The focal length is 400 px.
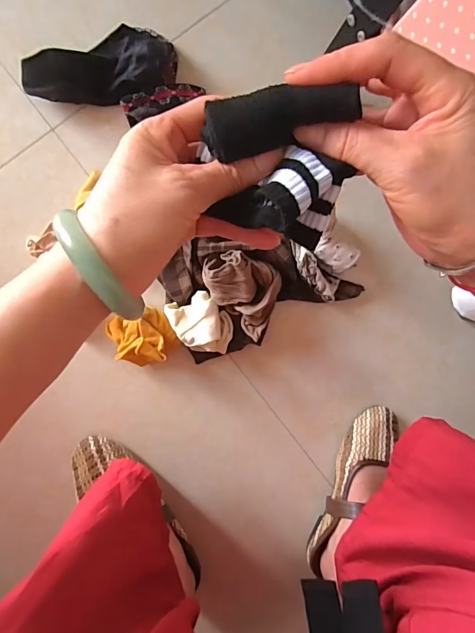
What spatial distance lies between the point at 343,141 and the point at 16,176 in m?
0.415

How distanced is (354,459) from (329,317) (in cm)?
18.8

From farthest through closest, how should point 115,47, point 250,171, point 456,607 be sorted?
point 115,47
point 456,607
point 250,171

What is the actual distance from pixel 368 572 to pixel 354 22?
0.564 m

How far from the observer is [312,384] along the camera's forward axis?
54.6 cm

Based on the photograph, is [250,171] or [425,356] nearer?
[250,171]

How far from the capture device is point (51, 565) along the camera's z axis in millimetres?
265

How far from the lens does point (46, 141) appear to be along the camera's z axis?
1.523 ft

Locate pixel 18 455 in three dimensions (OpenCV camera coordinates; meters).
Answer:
(-0.281, 0.178, 0.516)

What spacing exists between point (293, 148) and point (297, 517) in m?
0.512

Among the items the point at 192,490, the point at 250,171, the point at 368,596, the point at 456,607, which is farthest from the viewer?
the point at 192,490

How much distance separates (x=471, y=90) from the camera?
0.181m

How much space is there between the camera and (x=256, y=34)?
0.468 meters

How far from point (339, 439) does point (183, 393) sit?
8.81 inches

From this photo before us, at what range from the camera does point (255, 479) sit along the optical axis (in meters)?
0.555

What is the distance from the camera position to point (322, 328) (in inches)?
21.04

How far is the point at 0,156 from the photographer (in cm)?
45.9

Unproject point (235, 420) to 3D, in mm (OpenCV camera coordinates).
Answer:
(-2, 139, 539)

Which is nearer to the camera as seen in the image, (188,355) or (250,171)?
(250,171)

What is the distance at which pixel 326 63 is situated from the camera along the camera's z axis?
18.4cm

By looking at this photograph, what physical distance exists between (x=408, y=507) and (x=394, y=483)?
0.100 ft

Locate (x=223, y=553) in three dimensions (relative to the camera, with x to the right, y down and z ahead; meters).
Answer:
(-0.019, 0.323, 0.550)

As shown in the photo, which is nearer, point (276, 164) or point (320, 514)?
point (276, 164)
